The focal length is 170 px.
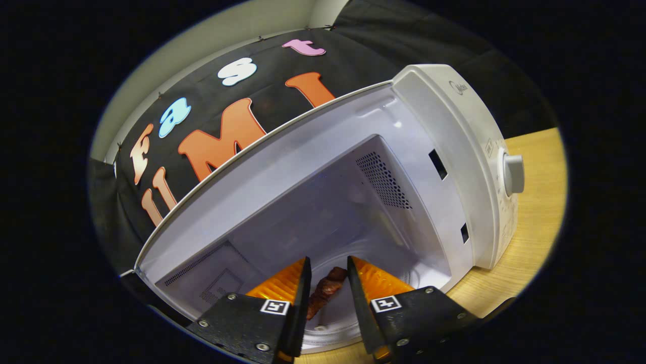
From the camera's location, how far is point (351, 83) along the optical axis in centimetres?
55.7

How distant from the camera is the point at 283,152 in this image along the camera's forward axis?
72 mm

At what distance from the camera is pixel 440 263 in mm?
106

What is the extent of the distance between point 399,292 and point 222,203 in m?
0.11

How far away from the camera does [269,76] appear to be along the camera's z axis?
0.51 meters

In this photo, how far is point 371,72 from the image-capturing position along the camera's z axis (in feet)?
1.88

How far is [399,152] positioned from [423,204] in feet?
0.13

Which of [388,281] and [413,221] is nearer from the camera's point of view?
[388,281]

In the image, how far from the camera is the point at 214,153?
47.3cm

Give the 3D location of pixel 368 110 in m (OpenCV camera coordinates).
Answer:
(0.024, -0.046, 0.077)

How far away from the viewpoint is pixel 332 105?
7.4 cm

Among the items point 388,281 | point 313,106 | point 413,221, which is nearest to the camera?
point 388,281

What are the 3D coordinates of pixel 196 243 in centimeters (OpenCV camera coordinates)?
(-7.5, 3.8, 6.6)

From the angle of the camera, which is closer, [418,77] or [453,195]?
[418,77]

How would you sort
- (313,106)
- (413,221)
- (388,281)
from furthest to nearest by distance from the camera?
(313,106) > (413,221) > (388,281)

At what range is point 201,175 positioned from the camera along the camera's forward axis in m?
0.46

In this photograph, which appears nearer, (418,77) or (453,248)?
(418,77)

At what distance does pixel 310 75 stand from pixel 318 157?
0.70 m

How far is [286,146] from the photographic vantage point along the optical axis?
7.2 centimetres

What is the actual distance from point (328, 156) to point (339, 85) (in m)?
0.66

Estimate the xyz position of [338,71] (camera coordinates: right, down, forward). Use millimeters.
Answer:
(62, -580, 554)

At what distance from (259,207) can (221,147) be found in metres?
0.55

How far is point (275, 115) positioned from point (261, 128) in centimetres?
7.5
